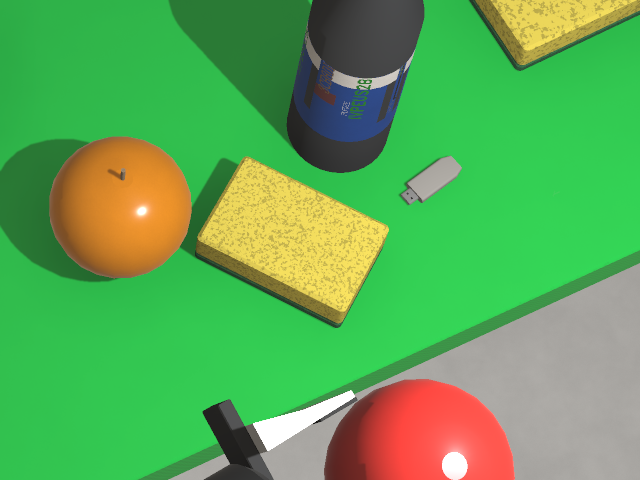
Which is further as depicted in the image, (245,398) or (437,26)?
(437,26)

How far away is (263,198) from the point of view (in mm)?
1260

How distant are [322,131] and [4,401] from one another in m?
0.232

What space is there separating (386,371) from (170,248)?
0.475 ft

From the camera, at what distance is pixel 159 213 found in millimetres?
1207

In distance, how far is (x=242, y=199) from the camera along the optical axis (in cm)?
125.8

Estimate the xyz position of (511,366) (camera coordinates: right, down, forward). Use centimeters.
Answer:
(19.2, 12.7, 224.6)

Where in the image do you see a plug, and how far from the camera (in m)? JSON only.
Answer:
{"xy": [431, 180], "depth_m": 1.301}

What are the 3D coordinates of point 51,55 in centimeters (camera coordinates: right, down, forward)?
(-15.7, -10.8, 131.3)

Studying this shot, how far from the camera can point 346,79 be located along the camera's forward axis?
47.31 inches

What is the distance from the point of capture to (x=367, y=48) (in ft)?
3.848

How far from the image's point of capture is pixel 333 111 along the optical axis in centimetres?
123.7

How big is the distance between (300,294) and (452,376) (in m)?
1.006

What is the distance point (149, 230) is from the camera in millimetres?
1206

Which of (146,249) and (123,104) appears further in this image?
(123,104)

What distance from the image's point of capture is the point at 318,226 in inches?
49.47

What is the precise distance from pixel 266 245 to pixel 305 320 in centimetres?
4.9

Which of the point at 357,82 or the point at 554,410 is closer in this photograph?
the point at 357,82
